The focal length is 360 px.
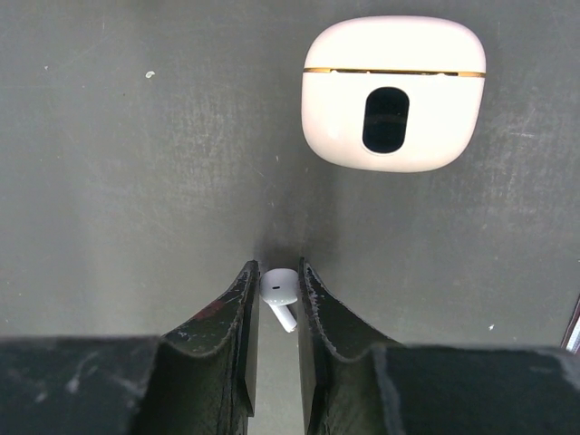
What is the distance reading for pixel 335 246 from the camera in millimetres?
146

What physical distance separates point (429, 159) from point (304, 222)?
0.184 feet

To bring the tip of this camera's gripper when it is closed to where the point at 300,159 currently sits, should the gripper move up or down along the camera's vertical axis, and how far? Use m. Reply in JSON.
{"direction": "up", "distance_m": 0.044}

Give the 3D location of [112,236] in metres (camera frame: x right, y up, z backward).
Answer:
(-0.085, -0.008, -0.170)

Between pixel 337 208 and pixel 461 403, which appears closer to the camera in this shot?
pixel 461 403

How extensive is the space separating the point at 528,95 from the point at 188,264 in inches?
5.81

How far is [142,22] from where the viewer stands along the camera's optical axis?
13.3 centimetres

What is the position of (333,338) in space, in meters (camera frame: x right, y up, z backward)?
(0.009, -0.025, -0.074)

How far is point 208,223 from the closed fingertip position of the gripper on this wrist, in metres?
0.037

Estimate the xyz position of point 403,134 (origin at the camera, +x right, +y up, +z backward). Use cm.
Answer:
(3.3, 2.5, -10.4)

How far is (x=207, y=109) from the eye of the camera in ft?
0.454

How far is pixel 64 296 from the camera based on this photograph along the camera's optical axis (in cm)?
19.2

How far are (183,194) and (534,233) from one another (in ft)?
0.452

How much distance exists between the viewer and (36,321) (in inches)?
8.02

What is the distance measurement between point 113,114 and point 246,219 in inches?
2.80

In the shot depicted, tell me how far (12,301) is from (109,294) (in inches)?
2.74

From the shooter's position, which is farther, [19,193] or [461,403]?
[19,193]

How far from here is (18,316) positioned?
20.6 cm

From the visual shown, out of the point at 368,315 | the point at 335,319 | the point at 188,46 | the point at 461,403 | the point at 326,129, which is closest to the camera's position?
the point at 461,403

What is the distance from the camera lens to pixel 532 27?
0.107 meters

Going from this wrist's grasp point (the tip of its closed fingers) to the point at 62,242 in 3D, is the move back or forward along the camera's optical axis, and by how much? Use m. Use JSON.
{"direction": "forward", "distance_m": 0.030}

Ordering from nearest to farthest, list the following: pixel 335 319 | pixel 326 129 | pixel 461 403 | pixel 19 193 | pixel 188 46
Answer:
pixel 461 403, pixel 335 319, pixel 326 129, pixel 188 46, pixel 19 193

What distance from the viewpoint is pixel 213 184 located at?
0.488 feet

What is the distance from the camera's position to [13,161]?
0.169 metres

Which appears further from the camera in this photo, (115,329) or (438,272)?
(115,329)

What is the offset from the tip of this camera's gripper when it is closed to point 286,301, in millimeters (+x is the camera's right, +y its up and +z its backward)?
(2, -14, -2)
